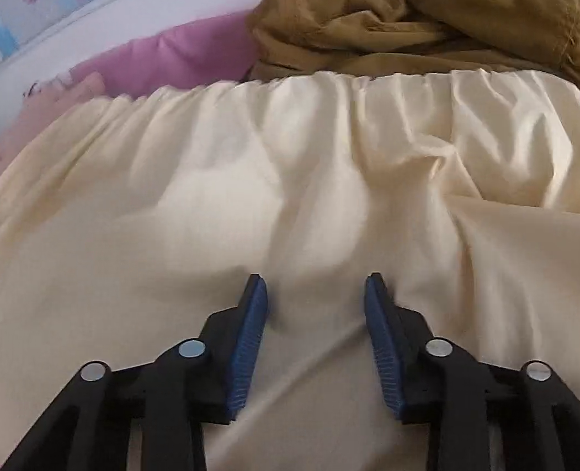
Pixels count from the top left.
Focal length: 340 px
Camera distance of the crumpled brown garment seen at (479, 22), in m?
0.17 meters.
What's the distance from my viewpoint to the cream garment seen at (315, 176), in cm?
14 centimeters.
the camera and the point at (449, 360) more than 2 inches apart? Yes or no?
Yes.
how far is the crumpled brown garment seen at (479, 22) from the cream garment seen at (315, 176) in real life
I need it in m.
0.17 meters.
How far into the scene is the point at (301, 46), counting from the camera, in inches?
9 inches.
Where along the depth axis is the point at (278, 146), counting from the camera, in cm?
15 centimeters.
